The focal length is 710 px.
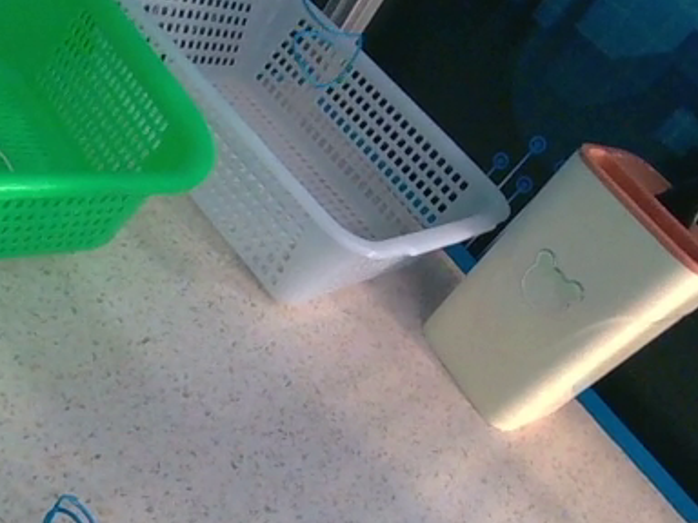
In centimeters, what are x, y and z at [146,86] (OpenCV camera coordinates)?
(-13.7, -11.8, 47.6)

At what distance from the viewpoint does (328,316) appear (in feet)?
1.84

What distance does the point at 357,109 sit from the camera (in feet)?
2.31

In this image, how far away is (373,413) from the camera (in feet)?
1.67

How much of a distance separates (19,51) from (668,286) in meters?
0.50

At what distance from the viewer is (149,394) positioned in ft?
1.33

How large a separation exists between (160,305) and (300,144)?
0.30 m

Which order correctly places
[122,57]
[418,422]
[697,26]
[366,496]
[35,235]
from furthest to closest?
[697,26]
[418,422]
[122,57]
[366,496]
[35,235]

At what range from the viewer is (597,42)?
701mm

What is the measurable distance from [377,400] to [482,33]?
43.8cm

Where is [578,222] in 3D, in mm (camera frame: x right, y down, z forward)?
(163, -27, 514)

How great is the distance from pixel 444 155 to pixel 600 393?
0.982ft

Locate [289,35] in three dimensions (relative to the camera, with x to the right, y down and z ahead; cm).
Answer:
(-6.1, -23.1, 73.5)

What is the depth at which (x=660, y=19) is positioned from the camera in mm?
666

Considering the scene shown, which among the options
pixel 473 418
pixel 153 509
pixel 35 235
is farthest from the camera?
pixel 473 418

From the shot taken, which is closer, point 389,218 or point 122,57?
point 122,57

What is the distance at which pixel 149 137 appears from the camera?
47.2cm

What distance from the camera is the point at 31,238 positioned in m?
0.40

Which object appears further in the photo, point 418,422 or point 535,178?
point 535,178

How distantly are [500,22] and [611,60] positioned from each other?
4.86 inches

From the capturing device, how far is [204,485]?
1.261 feet

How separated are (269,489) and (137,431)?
3.35 inches

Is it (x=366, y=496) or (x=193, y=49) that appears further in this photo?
(x=193, y=49)
